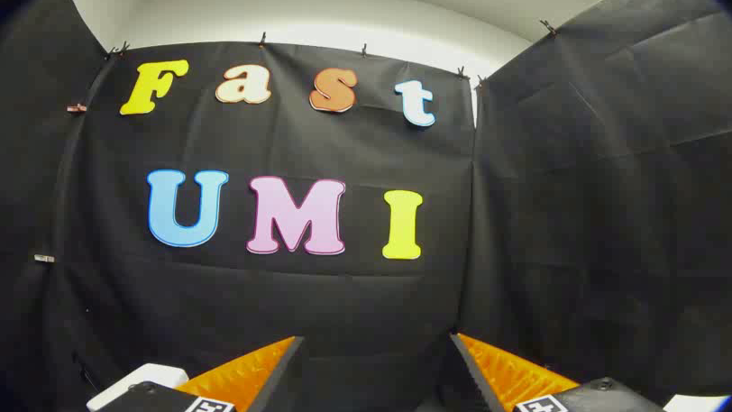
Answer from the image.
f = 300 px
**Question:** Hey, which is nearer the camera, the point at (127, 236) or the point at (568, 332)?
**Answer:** The point at (568, 332)

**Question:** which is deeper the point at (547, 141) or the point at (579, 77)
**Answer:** The point at (547, 141)

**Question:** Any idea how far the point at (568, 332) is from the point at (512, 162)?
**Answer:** 31.0 inches

